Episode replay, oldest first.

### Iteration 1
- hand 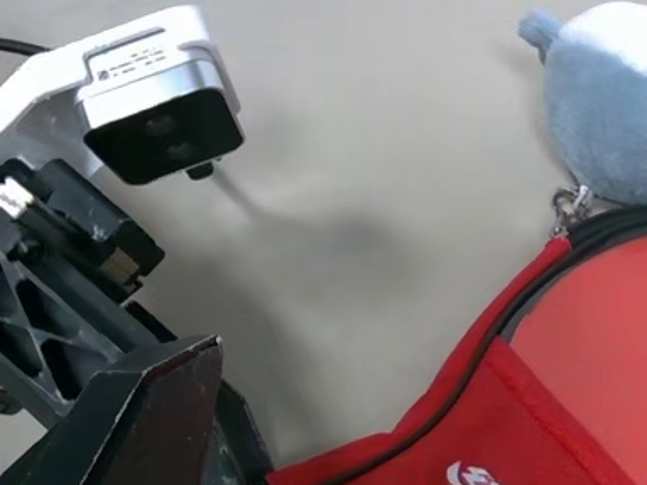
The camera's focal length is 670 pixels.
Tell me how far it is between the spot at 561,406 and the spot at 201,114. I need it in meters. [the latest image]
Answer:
I'd say 0.132 m.

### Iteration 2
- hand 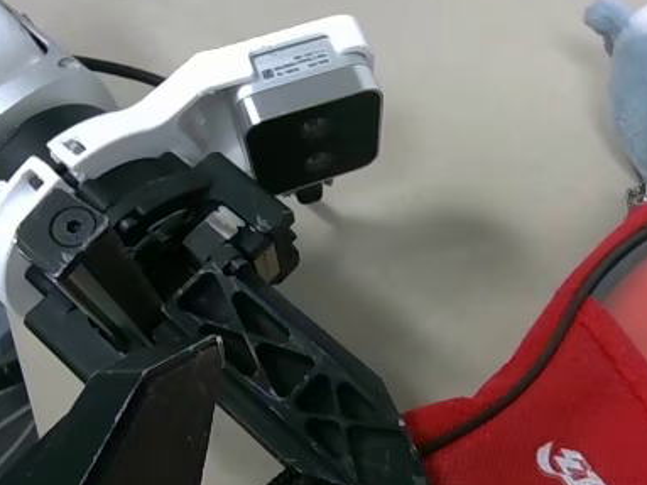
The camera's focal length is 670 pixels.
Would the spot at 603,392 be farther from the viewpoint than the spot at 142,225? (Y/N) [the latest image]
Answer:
Y.
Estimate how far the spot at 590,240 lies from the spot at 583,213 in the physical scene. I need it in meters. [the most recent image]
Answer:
It's about 0.013 m.
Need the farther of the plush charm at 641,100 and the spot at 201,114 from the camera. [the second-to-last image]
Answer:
It's the plush charm at 641,100.
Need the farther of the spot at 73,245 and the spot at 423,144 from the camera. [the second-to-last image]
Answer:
I'd go with the spot at 423,144.
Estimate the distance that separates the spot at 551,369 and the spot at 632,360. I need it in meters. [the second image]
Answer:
~0.022 m
